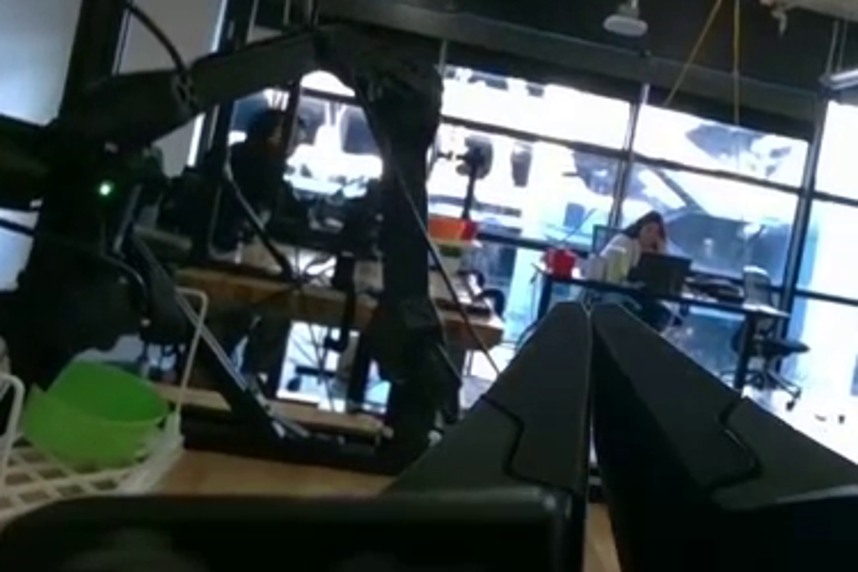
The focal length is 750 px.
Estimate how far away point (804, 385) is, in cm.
474.9
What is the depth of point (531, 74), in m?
4.701
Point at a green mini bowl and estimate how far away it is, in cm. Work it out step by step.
Position in the image: (92, 417)
Opposite edges: (30, 391), (149, 439)
Apparent size = √((149 - 30)² + (439 - 391)²) = 128 px
Physical size ≈ 10.1 cm
Depth = focal length × physical size / apparent size = 750 × 10.1 / 128 = 59.2 cm
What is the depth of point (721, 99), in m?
4.793
